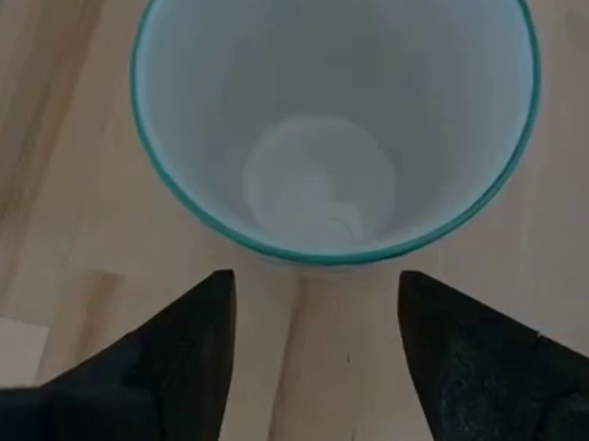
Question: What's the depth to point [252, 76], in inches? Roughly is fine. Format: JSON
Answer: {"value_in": 6}

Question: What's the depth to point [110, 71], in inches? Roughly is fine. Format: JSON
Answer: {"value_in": 9}

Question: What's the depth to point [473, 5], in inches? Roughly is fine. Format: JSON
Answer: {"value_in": 5}

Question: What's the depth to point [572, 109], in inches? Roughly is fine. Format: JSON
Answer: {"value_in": 8}

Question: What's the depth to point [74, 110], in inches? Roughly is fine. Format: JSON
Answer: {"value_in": 9}

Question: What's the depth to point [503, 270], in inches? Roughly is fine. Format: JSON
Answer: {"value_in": 8}

